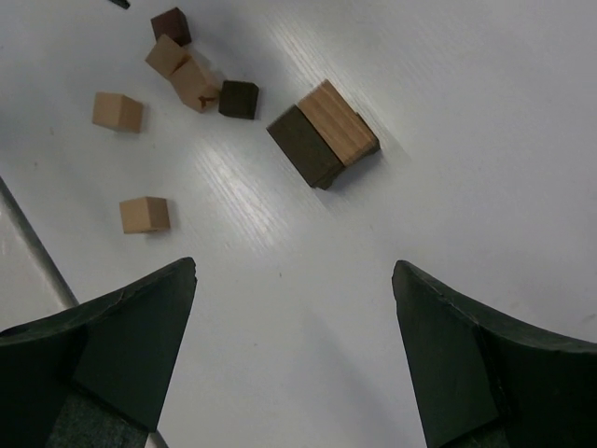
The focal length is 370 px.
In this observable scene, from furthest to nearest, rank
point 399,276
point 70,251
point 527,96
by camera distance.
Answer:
point 70,251
point 527,96
point 399,276

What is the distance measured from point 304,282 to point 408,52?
21.1 cm

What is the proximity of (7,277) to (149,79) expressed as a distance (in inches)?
10.43

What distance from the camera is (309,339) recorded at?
319 millimetres

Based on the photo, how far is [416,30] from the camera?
11.77 inches

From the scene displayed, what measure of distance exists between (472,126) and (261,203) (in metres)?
0.186

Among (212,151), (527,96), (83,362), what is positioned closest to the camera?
(83,362)

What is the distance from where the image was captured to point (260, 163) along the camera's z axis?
0.330m

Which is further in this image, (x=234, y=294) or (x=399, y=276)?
(x=234, y=294)

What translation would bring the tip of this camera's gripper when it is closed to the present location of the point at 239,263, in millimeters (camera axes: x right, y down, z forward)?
(-55, 19, 185)

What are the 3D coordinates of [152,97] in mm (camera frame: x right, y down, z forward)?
(-150, -122, 357)

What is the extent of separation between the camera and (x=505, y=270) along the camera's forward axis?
0.282 metres

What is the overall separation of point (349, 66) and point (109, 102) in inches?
8.66

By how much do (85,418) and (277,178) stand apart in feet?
0.859

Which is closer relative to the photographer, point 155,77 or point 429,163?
point 429,163

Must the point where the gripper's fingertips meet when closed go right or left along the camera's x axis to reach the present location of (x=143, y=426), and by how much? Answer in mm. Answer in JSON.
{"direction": "left", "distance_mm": 42}

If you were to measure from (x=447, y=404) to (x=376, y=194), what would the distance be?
0.226 m

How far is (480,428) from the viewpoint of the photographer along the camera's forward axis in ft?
0.246

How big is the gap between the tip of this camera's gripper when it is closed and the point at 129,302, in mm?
67

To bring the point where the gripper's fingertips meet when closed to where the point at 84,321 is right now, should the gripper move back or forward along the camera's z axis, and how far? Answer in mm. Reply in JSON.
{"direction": "back", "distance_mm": 66}

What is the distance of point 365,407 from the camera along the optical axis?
307 millimetres

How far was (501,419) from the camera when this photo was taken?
0.220 ft

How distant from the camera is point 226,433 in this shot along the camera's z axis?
33.6 centimetres

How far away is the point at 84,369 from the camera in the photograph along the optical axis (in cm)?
7.8

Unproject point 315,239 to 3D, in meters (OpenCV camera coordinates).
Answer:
(0.008, 0.015, 0.318)

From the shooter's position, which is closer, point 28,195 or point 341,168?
point 341,168

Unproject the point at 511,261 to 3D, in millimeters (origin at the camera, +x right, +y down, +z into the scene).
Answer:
(159, 31, 281)
